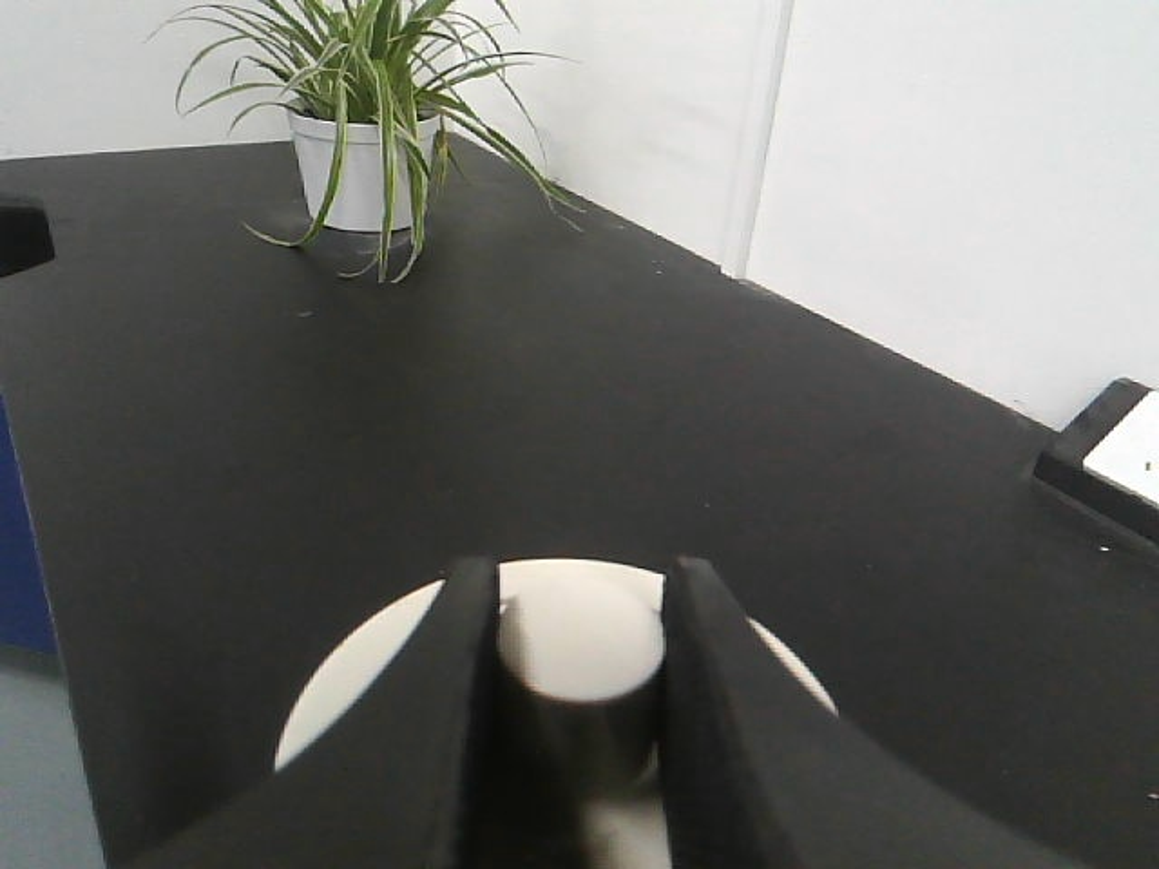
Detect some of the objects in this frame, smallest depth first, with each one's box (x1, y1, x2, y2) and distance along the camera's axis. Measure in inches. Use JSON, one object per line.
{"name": "black plastic part", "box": [661, 559, 1078, 869], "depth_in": 3.1}
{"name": "black plastic part", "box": [132, 559, 498, 869], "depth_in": 3.1}
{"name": "white plate", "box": [273, 559, 837, 869], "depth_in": 4.3}
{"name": "black plastic part", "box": [0, 196, 54, 277], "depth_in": 12.4}
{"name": "black plastic part", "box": [1034, 378, 1159, 543], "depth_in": 26.6}
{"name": "green potted plant", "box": [167, 0, 567, 282], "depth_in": 38.7}

